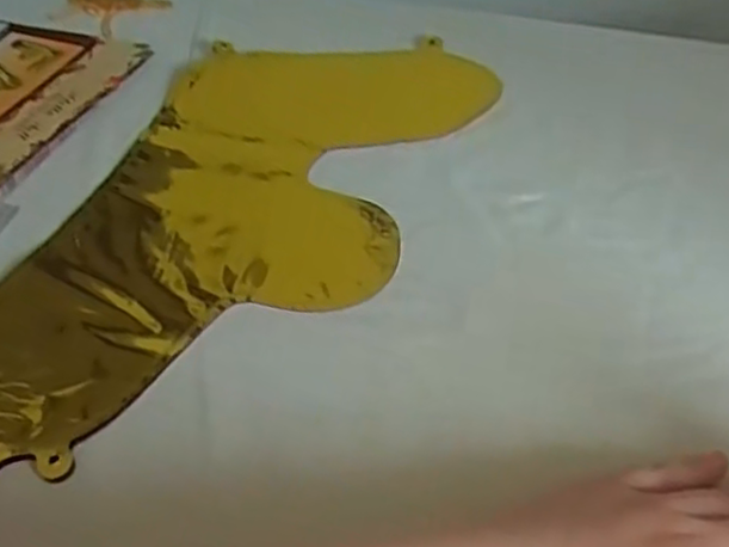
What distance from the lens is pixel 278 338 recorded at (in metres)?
0.42

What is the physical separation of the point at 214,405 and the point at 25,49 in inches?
15.69

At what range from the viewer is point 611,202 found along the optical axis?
494mm

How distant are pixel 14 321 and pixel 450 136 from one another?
0.29 metres

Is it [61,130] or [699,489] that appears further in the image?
[61,130]

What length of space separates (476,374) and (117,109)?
0.34 meters

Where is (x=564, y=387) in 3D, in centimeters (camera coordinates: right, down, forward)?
(9.3, 5.3, 40.1)

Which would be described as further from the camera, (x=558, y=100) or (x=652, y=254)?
(x=558, y=100)

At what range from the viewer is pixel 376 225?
0.48 m

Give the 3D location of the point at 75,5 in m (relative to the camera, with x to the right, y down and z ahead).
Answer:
(-0.249, -0.231, 0.717)

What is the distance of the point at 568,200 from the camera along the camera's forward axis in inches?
19.54

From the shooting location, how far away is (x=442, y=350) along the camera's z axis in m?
0.42

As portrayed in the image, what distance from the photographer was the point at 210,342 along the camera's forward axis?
0.42 meters

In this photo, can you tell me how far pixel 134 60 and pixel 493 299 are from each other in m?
0.35

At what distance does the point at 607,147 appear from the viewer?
530 mm

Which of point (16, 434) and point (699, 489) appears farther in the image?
point (16, 434)

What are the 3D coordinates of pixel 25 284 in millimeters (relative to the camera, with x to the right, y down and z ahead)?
(-178, 6, 436)

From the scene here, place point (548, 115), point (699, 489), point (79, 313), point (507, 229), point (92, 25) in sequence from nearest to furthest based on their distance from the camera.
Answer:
point (699, 489)
point (79, 313)
point (507, 229)
point (548, 115)
point (92, 25)

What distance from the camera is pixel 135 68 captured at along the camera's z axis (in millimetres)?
623

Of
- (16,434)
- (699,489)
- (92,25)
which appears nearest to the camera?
(699,489)

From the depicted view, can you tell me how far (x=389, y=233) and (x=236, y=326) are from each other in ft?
0.34

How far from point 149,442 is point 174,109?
300mm

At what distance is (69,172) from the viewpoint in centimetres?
53.9
